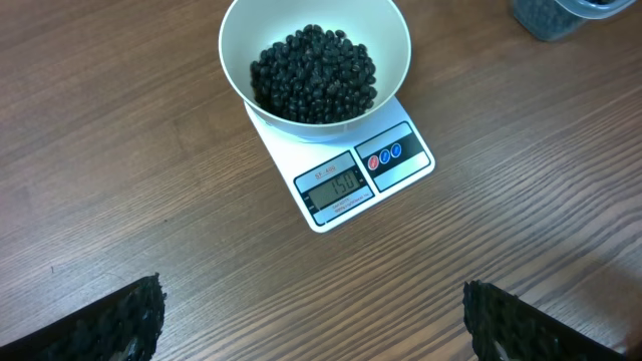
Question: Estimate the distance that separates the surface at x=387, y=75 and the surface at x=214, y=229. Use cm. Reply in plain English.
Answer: Just about 23.2 cm.

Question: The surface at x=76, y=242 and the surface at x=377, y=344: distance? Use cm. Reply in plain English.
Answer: About 31.4 cm.

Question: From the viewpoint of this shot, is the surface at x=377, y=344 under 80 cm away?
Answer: Yes

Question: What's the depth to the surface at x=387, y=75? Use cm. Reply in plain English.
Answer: It's about 31.7 cm away.

